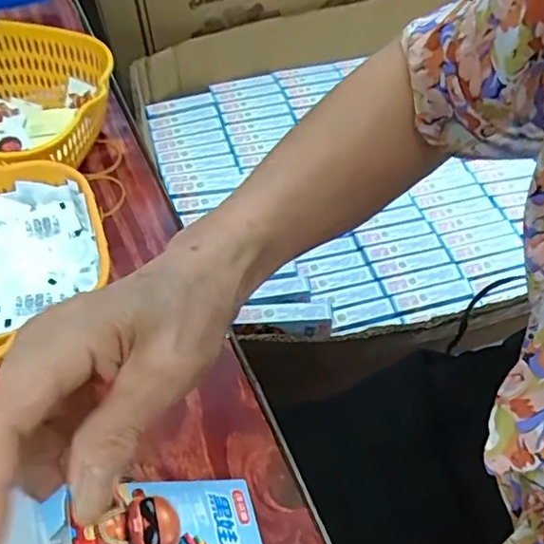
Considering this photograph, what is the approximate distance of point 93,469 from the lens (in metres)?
0.207

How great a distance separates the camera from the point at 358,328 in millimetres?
592

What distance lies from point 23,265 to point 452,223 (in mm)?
480

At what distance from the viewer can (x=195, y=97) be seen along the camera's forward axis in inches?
31.84

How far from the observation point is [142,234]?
447 mm

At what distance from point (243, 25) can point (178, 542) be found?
71.9 cm

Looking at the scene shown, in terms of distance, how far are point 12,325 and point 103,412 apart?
0.572 feet

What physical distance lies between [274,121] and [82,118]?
15.20 inches

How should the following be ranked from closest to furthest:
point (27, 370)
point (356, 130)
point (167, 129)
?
point (27, 370), point (356, 130), point (167, 129)

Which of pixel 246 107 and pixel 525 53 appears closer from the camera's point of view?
pixel 525 53

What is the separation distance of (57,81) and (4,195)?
0.543 feet

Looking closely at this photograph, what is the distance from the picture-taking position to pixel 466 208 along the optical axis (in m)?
0.695

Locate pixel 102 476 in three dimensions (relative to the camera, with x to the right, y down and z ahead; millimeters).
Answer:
(-61, 74, 207)

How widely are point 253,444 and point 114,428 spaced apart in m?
0.151

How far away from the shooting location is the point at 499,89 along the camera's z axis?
0.974 feet

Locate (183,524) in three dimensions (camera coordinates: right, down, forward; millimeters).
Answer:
(-36, 104, 230)

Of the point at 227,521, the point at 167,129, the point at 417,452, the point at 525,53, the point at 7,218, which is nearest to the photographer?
the point at 227,521

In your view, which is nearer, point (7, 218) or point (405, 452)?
point (7, 218)

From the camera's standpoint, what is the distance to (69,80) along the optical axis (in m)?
0.507

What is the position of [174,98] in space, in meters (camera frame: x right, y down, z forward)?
(-0.127, -0.224, 0.805)

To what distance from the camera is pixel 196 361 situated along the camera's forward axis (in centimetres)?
22.7

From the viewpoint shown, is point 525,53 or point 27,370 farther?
point 525,53

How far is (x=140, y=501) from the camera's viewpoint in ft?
0.733
